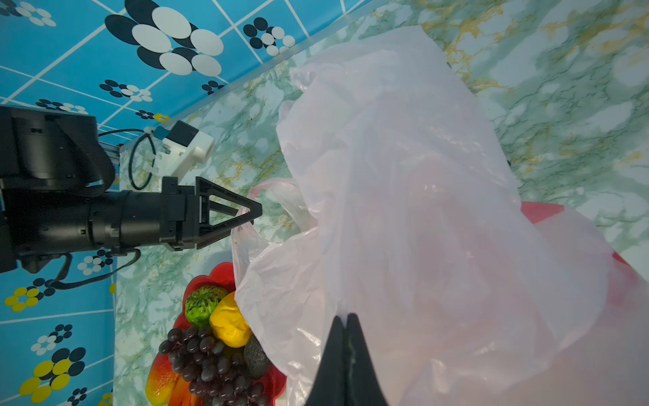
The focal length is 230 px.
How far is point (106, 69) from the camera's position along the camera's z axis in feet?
1.505

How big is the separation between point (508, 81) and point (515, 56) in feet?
0.110

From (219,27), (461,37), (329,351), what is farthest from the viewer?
(219,27)

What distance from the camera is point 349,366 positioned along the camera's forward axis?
0.219 ft

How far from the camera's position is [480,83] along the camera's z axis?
311 mm

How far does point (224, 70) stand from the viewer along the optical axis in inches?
19.86

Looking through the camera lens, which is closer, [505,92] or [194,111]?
[505,92]

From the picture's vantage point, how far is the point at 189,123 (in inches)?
21.47

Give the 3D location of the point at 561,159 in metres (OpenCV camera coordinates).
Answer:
(0.259, -0.042, 0.268)

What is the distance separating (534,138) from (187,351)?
553 millimetres

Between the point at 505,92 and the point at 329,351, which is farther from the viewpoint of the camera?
the point at 505,92

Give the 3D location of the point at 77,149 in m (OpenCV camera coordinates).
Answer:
(-0.230, -0.039, 0.196)

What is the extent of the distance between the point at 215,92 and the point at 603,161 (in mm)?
700

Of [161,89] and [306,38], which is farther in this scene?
[161,89]

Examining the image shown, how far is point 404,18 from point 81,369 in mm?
1013

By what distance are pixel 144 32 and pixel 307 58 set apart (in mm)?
294

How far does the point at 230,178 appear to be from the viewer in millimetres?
471

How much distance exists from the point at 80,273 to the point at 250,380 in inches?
23.65

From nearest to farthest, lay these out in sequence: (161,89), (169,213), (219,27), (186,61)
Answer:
(169,213) < (219,27) < (186,61) < (161,89)

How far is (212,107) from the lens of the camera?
520 mm

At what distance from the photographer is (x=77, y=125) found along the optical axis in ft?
0.643

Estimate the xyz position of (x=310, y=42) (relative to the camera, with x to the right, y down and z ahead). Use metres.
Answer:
(-0.064, -0.290, 0.452)

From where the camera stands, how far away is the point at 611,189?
0.814ft
